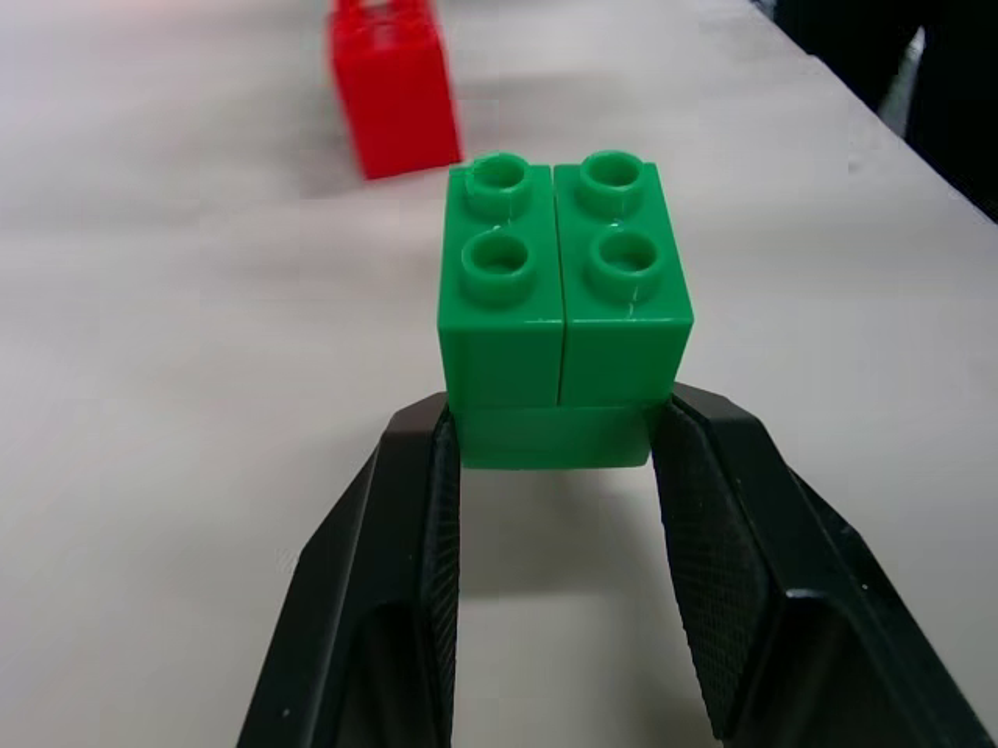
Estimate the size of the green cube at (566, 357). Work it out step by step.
True size ≈ 4.8 cm
Edges: (563, 166), (568, 468)
Size in the image = sqrt((568 - 563)^2 + (468 - 166)^2) = 302 px
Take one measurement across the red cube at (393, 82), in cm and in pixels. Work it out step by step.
True size ≈ 3.0 cm
Edges: (339, 93), (448, 72)
Size in the image = sqrt((448 - 339)^2 + (93 - 72)^2) = 111 px
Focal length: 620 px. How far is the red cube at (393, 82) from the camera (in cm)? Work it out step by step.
Depth = focal length * true size / size in the image = 620 * 3.0 / 111 = 16.8 cm
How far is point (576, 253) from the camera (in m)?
0.084
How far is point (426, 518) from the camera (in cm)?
6.8
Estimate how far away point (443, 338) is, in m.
0.079
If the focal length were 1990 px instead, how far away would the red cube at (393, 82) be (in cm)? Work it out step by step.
Depth = focal length * true size / size in the image = 1990 * 3.0 / 111 = 53.8 cm
